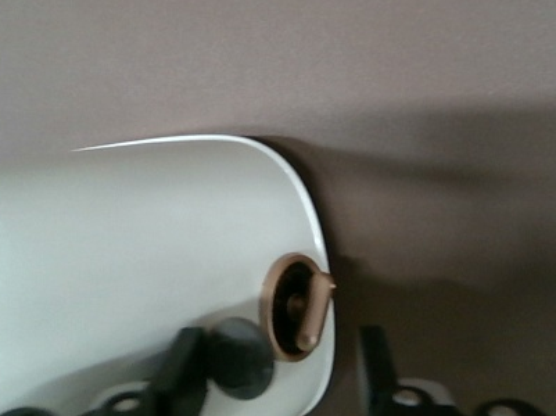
Can you estimate how far the grey round toaster button at pixel (240, 358) is from the tan dial at pixel (298, 304)?
[1] 0.025 metres
[2] 0.014 metres
[3] 0.086 metres
[4] 0.047 metres
Answer:
4
Work out whether the grey round toaster button at pixel (240, 358) or the tan dial at pixel (298, 304) is the more distant one.
[1] the tan dial
[2] the grey round toaster button
Answer:
1
0.009 metres of clearance, enough for the grey round toaster button at pixel (240, 358)?
[1] Yes
[2] No
Answer:
2
